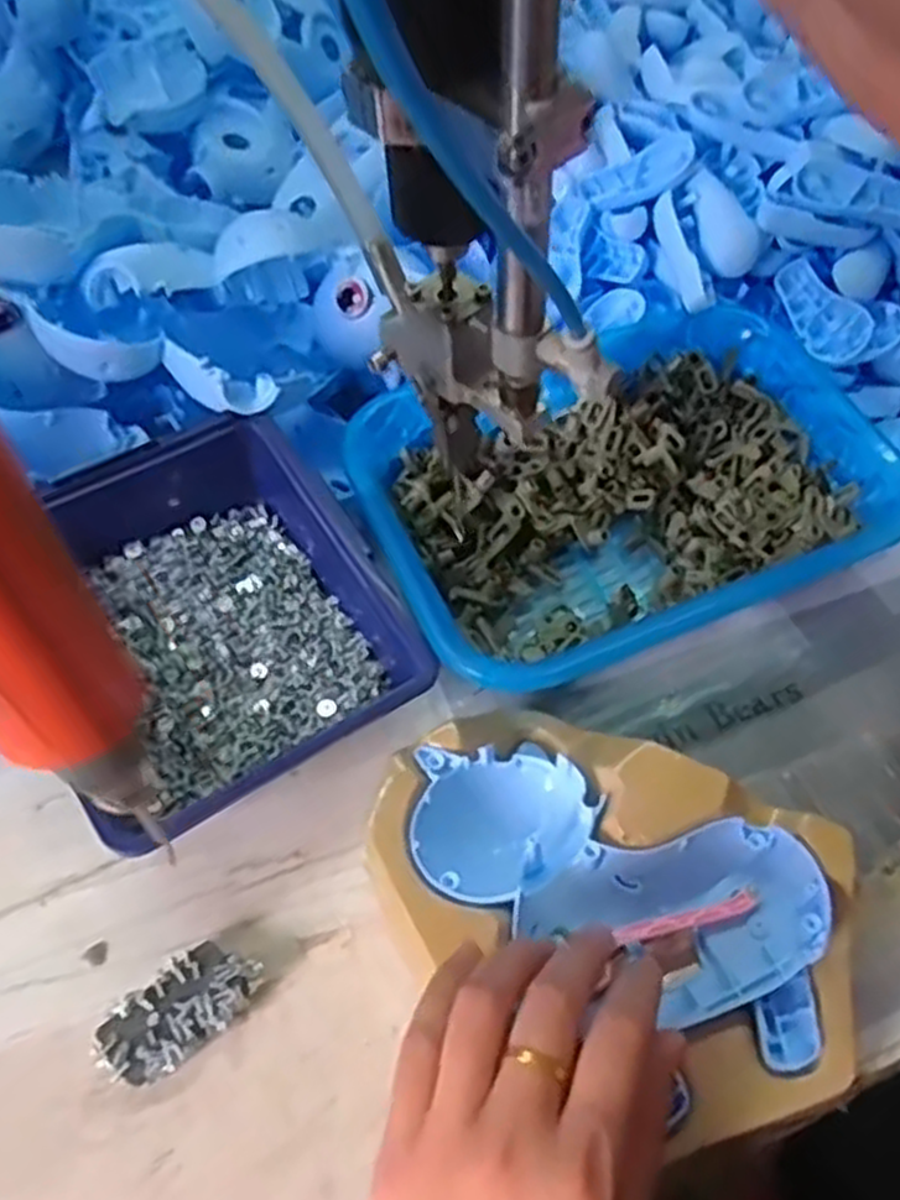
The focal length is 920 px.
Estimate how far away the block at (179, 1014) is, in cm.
34.8
